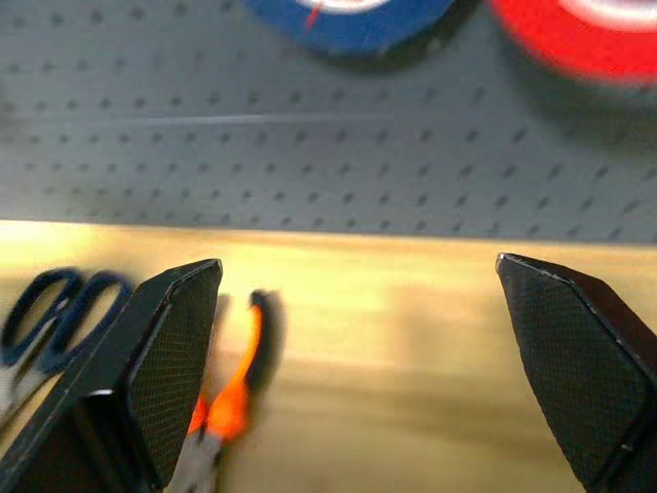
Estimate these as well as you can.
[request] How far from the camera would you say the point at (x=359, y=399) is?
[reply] The depth is 0.220 m.
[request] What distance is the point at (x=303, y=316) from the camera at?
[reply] 0.259 m from the camera.
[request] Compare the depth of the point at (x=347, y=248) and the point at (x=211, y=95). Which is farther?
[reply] My answer is the point at (x=347, y=248).
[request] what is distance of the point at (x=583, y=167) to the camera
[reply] 0.240 m or so.
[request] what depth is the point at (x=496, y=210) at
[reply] Roughly 0.275 m from the viewpoint.
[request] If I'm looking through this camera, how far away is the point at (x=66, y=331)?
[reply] I'd estimate 0.270 m.
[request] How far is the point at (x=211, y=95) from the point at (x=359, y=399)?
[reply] Best guess: 0.195 m.
